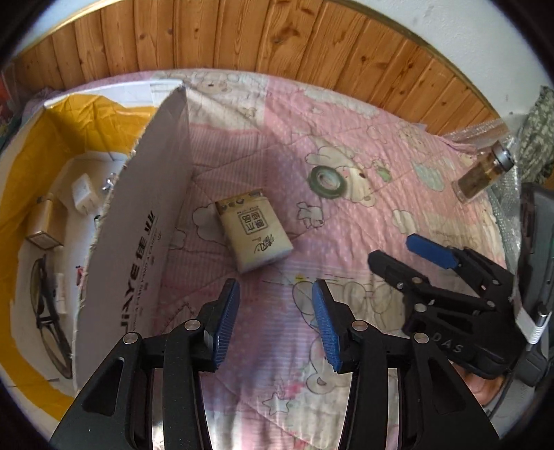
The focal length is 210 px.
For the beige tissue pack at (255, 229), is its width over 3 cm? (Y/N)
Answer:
Y
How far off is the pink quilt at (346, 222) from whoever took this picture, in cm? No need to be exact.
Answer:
Its depth is about 25 cm.
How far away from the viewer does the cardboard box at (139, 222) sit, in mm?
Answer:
It's 116 mm away.
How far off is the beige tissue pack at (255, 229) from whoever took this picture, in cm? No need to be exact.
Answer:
It's 20 cm away.
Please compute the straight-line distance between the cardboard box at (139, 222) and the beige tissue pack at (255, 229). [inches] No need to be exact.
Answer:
They're about 4 in apart.
